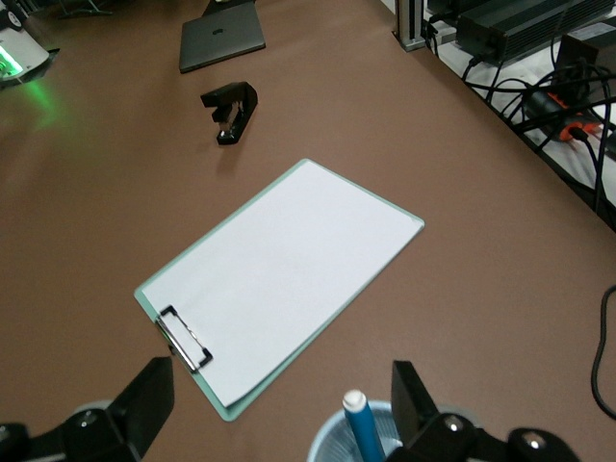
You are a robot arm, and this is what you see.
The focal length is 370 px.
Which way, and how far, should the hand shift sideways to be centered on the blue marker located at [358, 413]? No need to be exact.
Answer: right by 4 centimeters
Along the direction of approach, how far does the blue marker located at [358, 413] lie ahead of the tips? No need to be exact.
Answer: 6 centimeters
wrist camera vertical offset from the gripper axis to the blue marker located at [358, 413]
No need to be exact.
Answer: down by 6 centimeters
